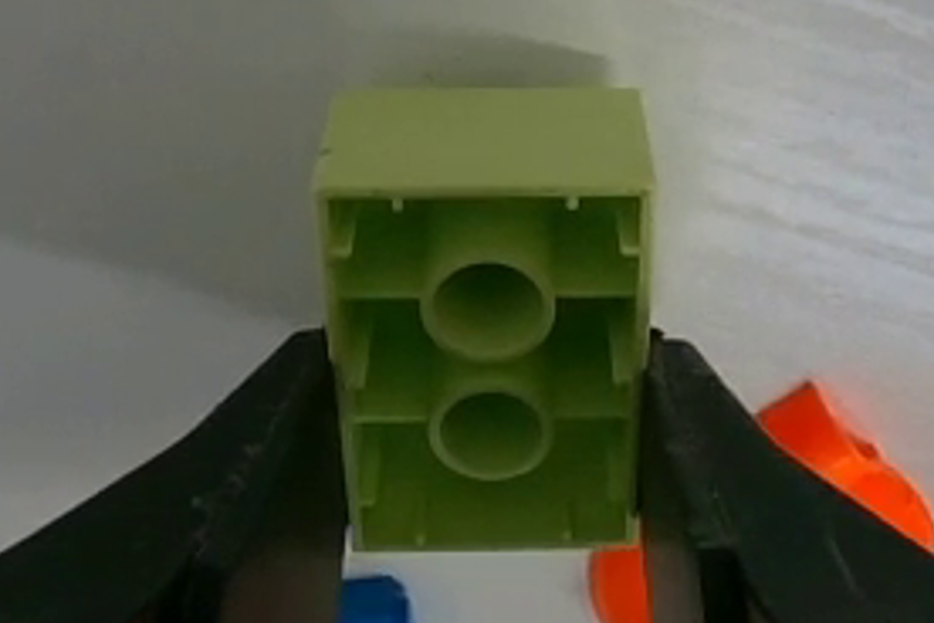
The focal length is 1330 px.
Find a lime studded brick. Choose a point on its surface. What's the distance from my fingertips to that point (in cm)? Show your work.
Where the fingertips would meet: pixel (497, 366), depth ≈ 14.9 cm
Lime studded brick: pixel (482, 208), depth ≈ 12.9 cm
Ahead = object depth - fingertip depth = 12.9 - 14.9 = -2.0 cm
Right of the fingertips ≈ -0.1 cm
Down from the fingertips ≈ -1.8 cm
Total distance = sqrt(ahead^2 + right^2 + down^2) = sqrt((-2.0)^2 + (-0.1)^2 + (-1.8)^2) = 2.7 cm
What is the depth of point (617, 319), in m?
0.135
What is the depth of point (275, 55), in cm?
13.8
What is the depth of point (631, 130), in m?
0.129
